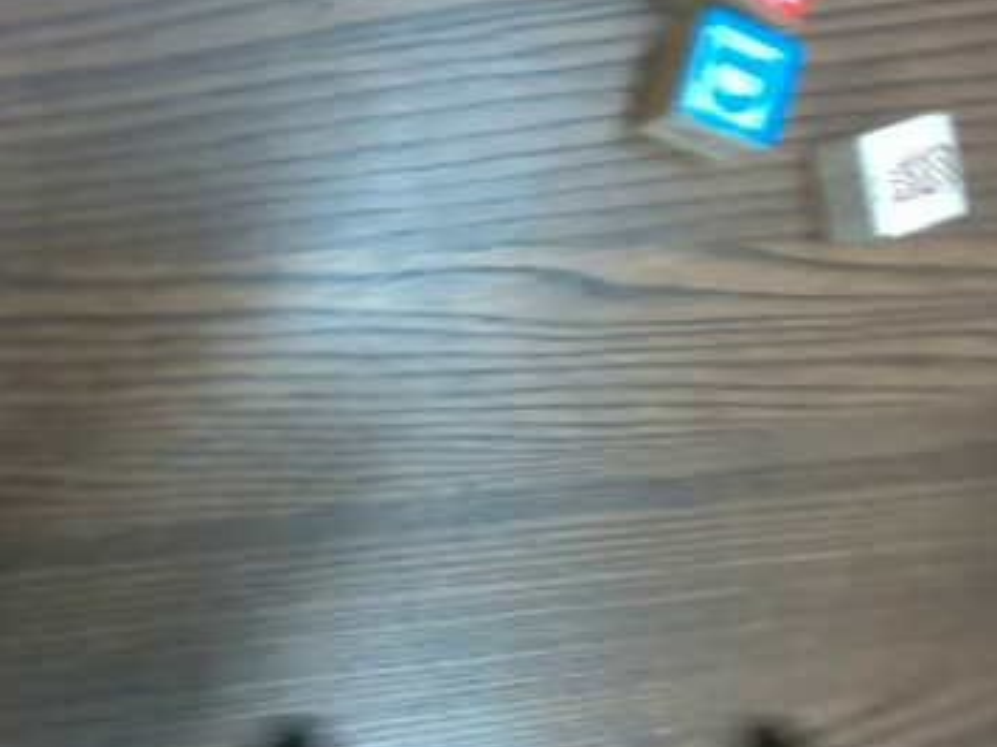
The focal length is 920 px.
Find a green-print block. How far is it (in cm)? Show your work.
Location: (900, 175)
Endpoints: (880, 128), (901, 235)
Span in the image = sqrt((901 - 880)^2 + (235 - 128)^2) = 109 px
Real span ≈ 3.2 cm
Depth = focal length * real span / span in the image = 920 * 3.2 / 109 = 27.0 cm
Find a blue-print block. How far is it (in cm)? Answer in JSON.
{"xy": [731, 82], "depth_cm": 24.7}
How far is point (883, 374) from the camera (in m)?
0.310
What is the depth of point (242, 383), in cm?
25.4
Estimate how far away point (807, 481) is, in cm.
30.9
